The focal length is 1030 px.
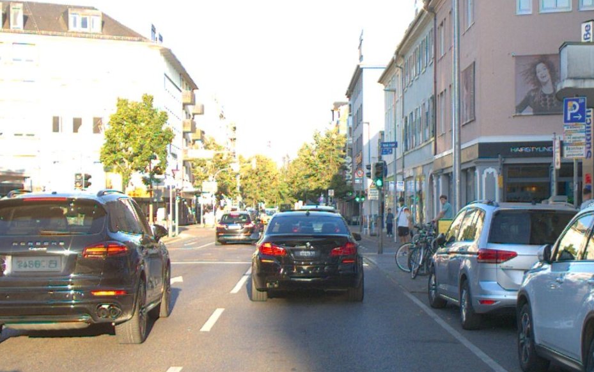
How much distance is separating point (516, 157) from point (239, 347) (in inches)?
1092

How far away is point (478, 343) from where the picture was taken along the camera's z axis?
1202cm

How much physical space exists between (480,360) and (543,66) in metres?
28.4

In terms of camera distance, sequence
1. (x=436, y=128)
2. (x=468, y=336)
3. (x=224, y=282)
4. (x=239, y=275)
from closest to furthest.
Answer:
(x=468, y=336) < (x=224, y=282) < (x=239, y=275) < (x=436, y=128)

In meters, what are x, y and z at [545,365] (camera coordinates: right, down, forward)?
(2.36, 1.62, 9.70)

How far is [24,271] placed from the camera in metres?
10.8

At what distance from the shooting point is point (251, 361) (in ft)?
34.3

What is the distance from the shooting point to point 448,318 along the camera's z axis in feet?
48.1

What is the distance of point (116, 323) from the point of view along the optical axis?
441 inches

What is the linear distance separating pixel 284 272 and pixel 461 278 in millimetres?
3144

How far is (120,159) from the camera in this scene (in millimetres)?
55041

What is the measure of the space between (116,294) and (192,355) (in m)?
1.02

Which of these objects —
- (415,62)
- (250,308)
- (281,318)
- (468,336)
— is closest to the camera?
(468,336)

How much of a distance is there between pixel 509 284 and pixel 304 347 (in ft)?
9.68

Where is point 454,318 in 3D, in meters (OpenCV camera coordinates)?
(2.24, 1.80, 14.58)

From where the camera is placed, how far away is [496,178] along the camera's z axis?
124ft

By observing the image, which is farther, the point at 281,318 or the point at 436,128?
the point at 436,128

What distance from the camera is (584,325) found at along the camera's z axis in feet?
26.3

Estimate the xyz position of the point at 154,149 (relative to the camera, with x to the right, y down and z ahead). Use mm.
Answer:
(-8656, -2111, 63334)

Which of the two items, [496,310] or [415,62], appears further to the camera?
[415,62]

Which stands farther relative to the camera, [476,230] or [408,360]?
[476,230]

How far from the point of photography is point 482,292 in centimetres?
1301

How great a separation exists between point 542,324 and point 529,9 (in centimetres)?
3001
